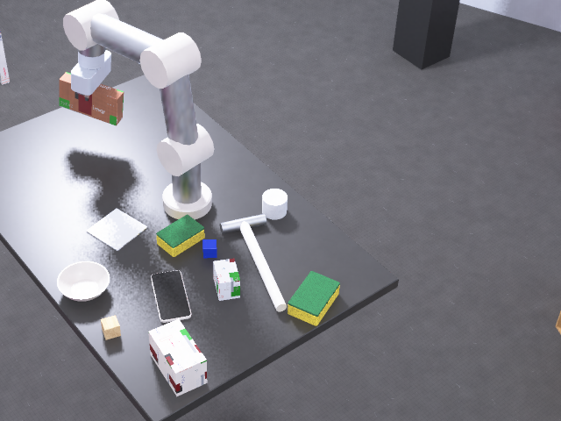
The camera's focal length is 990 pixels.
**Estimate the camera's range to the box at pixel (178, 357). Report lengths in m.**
2.0 meters

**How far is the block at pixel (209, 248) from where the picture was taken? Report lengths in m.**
2.3 meters

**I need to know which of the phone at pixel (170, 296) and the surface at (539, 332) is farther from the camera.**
The surface at (539, 332)

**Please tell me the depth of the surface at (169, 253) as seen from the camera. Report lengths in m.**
2.3 meters

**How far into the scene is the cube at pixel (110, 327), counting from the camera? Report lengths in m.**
2.1 meters

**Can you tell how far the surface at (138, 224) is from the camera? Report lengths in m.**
2.4 meters

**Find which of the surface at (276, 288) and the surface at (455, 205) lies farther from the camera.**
The surface at (455, 205)

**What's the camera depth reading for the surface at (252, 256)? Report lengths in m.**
2.3 meters

